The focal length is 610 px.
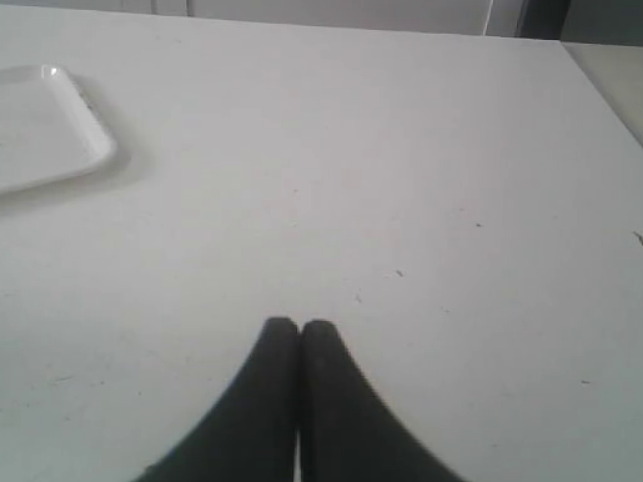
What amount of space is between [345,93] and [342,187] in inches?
6.00

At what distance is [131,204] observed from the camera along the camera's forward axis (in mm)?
408

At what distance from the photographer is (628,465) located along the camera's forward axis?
0.955ft

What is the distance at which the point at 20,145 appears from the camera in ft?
1.479

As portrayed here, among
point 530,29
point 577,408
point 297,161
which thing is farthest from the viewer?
point 530,29

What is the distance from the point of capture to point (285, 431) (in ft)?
0.269

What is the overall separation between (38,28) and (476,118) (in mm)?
452

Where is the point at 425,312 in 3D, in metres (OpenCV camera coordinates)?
(0.058, 0.040, 0.352)

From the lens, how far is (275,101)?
1.758 feet

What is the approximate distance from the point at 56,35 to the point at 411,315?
48.3 centimetres

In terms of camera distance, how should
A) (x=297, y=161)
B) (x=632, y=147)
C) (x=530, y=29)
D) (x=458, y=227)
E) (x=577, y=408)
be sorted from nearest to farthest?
(x=577, y=408) < (x=458, y=227) < (x=297, y=161) < (x=632, y=147) < (x=530, y=29)

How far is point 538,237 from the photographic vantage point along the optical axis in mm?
412

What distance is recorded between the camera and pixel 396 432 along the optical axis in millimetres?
82

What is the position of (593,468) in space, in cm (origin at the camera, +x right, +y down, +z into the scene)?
(12.1, 10.1, 28.8)

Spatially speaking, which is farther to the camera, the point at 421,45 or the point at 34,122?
the point at 421,45

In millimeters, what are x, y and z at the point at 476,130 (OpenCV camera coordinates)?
(130, -93, 519)

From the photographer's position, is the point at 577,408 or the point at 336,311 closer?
the point at 577,408

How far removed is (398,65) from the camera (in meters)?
0.612

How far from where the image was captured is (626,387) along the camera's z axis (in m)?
0.324

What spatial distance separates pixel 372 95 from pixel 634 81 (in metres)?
0.272

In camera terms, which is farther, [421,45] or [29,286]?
[421,45]

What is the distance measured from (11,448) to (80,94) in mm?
321

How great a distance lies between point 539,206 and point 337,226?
5.80 inches
